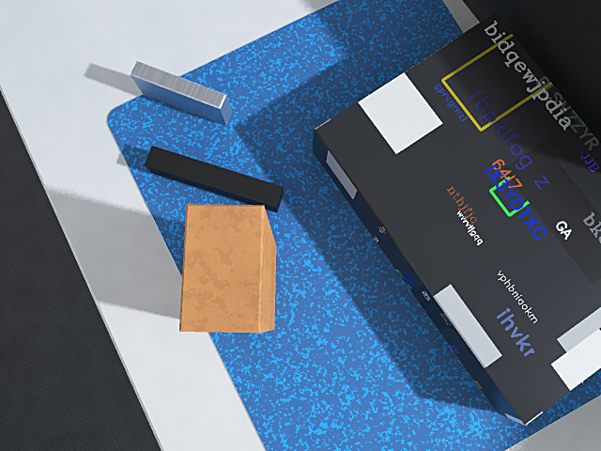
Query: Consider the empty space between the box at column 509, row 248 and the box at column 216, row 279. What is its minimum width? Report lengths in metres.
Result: approx. 0.049 m
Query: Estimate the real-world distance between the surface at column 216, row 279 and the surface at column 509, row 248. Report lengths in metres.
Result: approx. 0.157 m
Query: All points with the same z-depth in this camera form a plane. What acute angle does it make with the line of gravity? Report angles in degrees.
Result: approx. 80°
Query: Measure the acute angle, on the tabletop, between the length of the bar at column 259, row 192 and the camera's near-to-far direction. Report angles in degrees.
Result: approx. 72°
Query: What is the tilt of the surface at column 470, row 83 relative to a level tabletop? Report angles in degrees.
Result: approx. 0°
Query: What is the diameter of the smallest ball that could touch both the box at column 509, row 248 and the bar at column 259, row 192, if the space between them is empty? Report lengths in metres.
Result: approx. 0.028 m
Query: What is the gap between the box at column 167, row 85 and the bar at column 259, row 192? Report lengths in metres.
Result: approx. 0.029 m
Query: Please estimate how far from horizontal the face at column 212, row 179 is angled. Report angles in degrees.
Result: approx. 0°
